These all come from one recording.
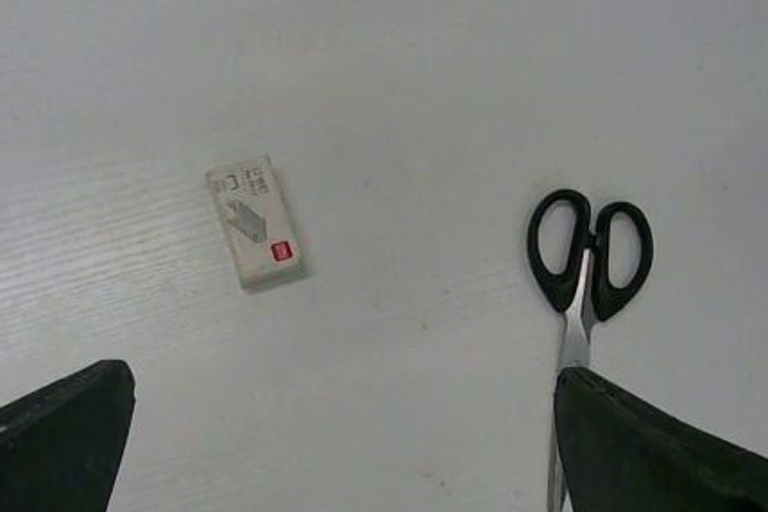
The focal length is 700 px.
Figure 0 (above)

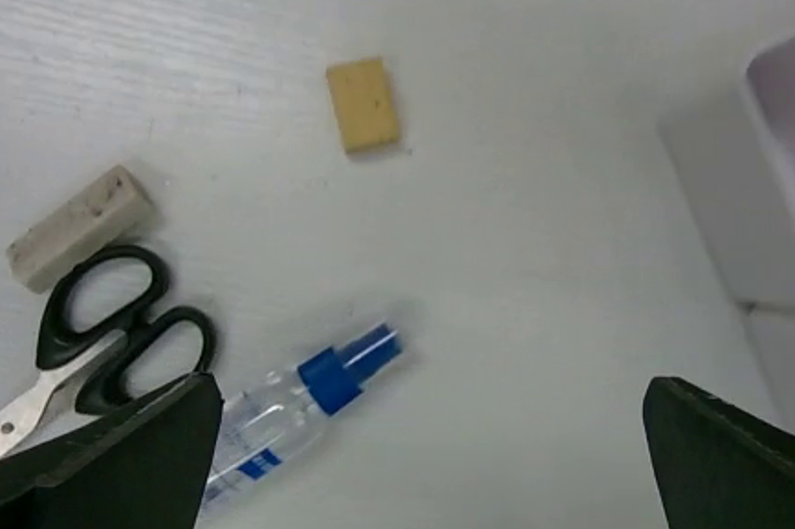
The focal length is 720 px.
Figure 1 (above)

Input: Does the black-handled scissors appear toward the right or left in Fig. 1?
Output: Left
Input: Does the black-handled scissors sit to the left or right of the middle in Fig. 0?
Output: Right
